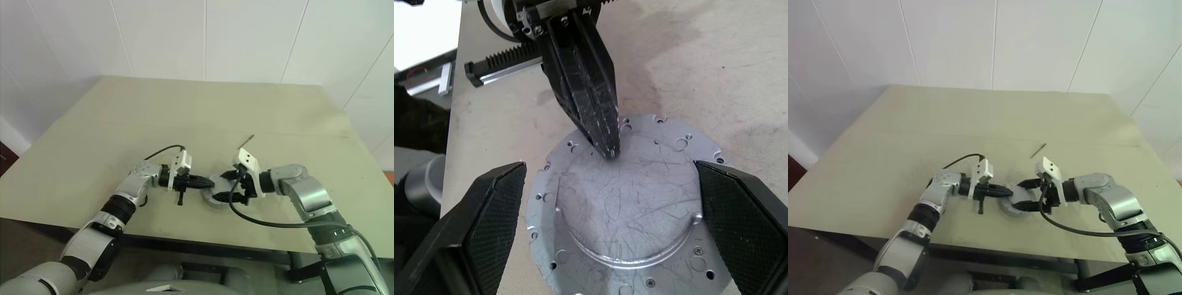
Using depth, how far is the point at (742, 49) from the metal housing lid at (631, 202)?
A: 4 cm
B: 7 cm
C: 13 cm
C
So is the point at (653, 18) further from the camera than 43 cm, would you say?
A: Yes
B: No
B
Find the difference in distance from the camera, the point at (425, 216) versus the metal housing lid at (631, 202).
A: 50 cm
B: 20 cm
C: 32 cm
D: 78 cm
B
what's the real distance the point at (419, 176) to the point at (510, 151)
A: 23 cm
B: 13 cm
A
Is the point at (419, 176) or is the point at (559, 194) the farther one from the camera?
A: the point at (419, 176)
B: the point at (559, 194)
A
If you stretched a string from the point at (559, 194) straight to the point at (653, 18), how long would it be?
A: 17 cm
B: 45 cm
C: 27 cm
A
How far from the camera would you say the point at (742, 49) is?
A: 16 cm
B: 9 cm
A
